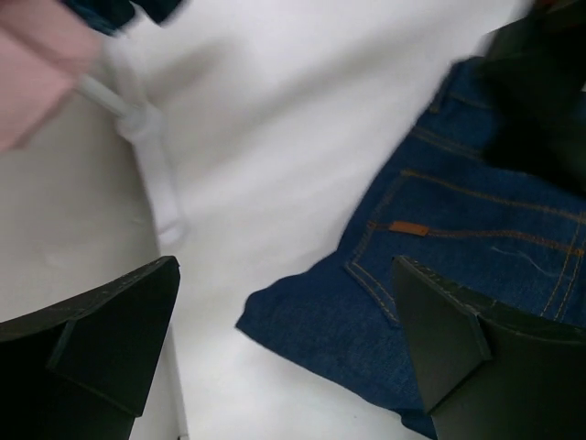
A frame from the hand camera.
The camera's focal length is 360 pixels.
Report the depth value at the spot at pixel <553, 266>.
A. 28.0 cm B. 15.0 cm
A
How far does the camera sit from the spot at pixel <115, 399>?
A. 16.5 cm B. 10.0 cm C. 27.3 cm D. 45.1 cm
B
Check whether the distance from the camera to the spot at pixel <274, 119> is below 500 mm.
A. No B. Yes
B
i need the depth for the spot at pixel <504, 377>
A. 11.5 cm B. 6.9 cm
B
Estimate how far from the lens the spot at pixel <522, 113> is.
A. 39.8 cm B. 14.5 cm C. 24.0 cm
B
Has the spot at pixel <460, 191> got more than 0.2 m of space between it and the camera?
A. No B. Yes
B
